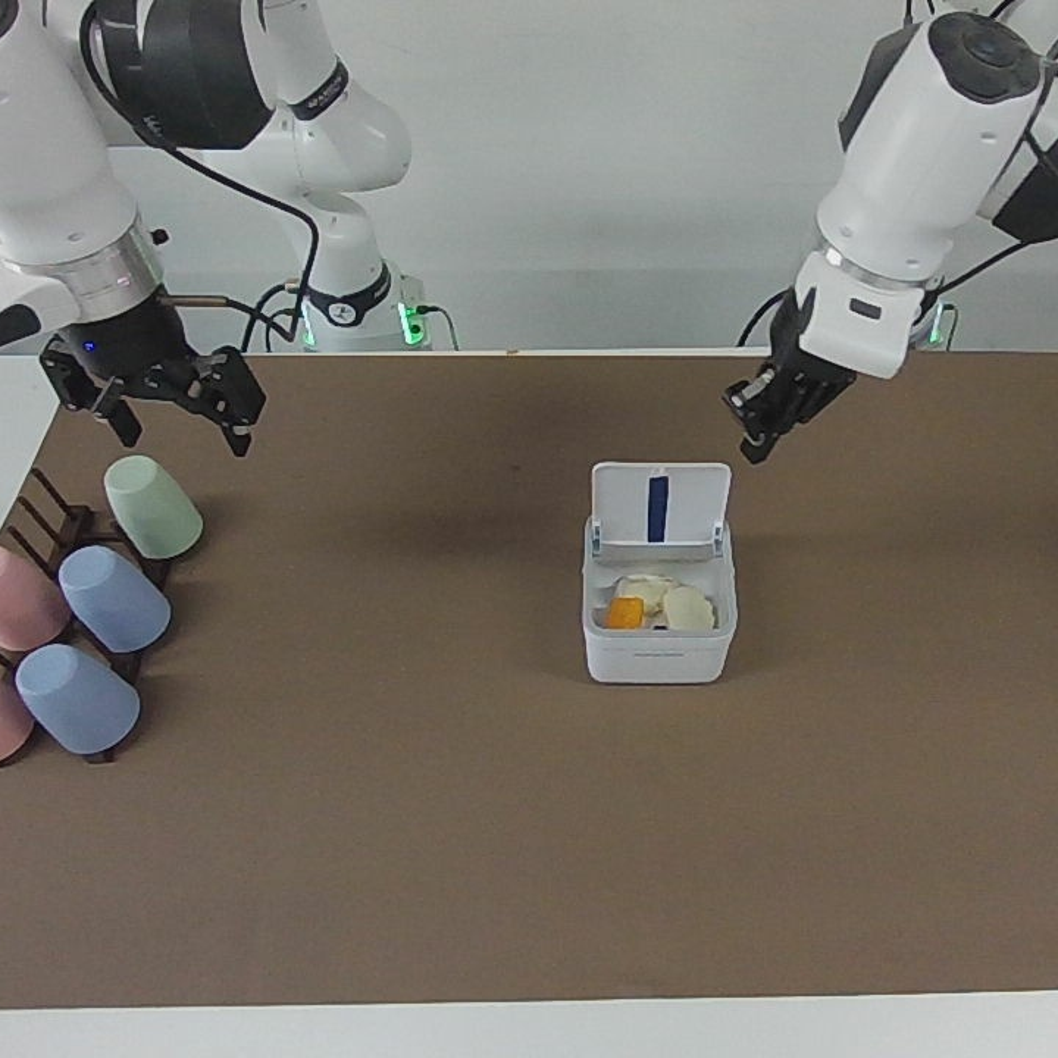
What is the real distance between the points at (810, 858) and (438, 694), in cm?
40.8
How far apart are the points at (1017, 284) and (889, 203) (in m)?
1.635
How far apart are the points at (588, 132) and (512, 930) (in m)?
1.375
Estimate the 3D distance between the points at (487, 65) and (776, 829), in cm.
133.2
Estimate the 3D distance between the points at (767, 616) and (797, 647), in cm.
4.9
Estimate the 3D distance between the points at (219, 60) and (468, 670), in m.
0.608
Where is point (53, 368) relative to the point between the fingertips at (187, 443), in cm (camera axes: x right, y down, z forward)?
-5.7, -4.7, -8.1
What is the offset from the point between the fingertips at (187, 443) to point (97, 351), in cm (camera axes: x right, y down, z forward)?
0.7, -4.8, -13.5
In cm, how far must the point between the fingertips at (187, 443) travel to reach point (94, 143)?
27.1
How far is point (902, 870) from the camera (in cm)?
85.0
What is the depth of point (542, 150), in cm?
167.7
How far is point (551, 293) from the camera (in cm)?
194.7
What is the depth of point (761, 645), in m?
0.990
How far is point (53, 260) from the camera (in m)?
0.541
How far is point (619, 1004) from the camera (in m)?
0.780
